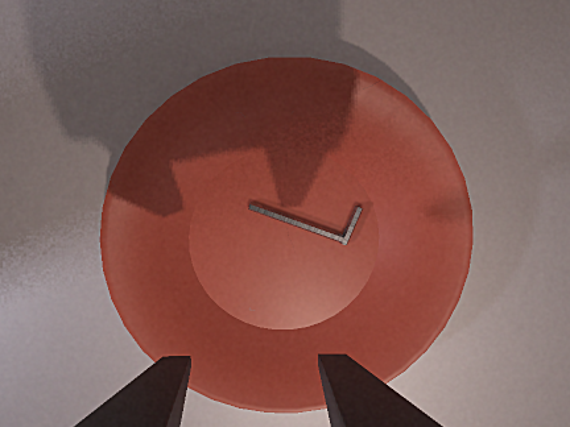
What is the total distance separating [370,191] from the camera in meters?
0.180

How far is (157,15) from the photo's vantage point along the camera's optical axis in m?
0.166

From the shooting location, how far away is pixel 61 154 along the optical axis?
0.573 ft

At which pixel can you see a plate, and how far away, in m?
[271, 269], 0.186 m

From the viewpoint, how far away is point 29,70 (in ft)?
0.549

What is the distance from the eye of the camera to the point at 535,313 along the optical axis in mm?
201

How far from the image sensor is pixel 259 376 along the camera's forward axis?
0.185 m

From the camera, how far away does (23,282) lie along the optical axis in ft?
0.608

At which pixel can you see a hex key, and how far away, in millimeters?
(309, 226), 179 millimeters

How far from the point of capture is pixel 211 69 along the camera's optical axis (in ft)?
0.561

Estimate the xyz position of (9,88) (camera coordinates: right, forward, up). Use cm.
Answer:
(-10.6, 16.8, 4.8)

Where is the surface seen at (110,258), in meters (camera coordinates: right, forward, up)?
(-0.067, 0.165, -0.018)
